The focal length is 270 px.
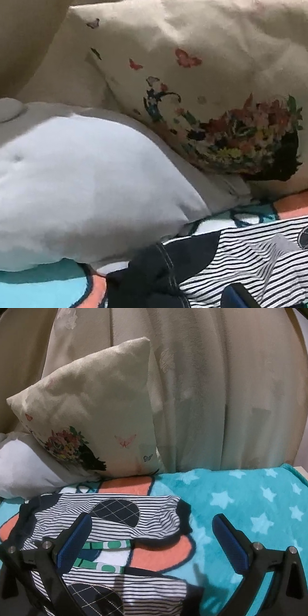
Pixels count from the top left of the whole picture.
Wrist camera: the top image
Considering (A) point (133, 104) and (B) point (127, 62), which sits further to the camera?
(A) point (133, 104)

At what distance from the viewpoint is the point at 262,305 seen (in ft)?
0.702

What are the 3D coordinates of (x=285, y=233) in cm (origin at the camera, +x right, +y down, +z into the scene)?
(18.1, 9.6, 32.6)

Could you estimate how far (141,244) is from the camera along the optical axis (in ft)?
1.052

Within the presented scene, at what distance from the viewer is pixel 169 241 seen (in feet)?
1.062

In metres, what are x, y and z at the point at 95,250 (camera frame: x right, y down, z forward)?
(-0.068, 0.112, 0.302)

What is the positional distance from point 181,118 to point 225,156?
7.5 centimetres

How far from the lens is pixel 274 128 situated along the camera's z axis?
0.305m

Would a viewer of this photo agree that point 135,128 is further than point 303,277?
Yes

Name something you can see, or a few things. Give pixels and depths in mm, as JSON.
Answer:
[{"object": "turquoise blanket", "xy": [20, 305], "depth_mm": 264}, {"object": "cream floral cushion", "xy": [234, 92], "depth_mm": 282}, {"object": "grey plush pillow", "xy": [56, 194], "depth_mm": 273}]

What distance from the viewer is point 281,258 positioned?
250 millimetres

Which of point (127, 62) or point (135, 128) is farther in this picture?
point (135, 128)

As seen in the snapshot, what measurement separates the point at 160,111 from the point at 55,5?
0.220 meters

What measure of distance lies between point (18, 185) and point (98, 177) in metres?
0.090

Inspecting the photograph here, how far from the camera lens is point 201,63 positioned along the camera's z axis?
0.268 m

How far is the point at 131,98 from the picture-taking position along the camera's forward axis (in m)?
0.324

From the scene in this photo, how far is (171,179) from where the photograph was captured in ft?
1.063

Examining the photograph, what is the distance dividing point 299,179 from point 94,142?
30.2cm
